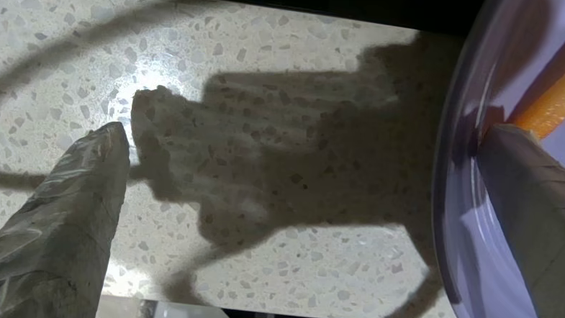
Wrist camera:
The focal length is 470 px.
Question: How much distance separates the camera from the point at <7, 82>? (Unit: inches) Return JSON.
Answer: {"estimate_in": 5.3}

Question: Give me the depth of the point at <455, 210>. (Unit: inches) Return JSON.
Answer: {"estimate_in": 5.2}

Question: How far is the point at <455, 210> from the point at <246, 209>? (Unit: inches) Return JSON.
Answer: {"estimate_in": 2.5}

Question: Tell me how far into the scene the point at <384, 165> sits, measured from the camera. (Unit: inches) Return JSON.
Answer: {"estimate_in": 5.9}

